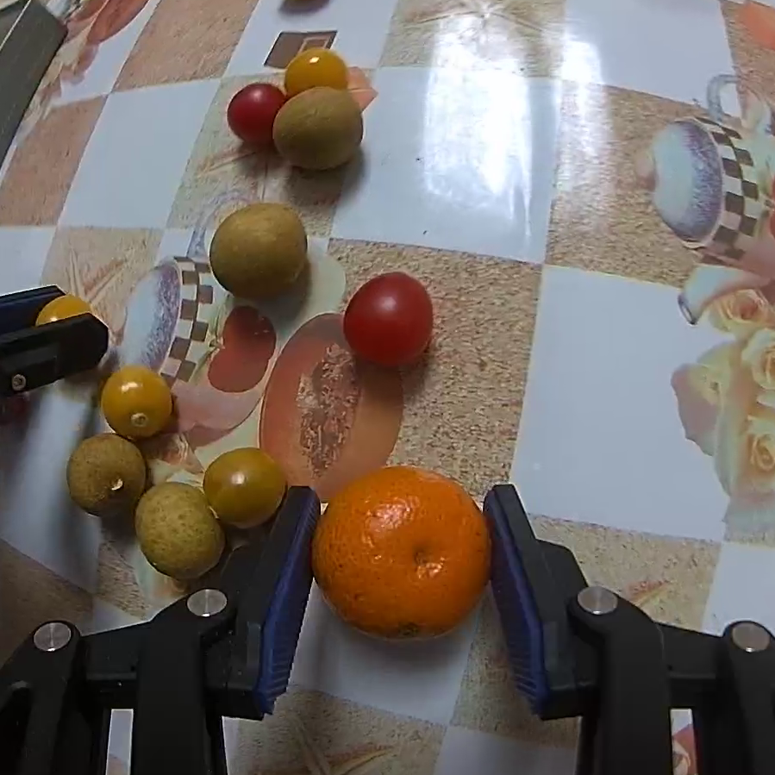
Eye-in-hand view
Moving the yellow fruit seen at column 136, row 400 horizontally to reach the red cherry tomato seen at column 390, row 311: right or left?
Right

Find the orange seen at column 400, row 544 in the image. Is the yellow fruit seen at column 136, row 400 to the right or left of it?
Left

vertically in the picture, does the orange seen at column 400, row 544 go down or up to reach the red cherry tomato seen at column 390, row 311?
Up

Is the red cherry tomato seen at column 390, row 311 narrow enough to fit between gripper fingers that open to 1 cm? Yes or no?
No

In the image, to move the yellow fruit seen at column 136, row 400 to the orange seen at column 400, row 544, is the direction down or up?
Down

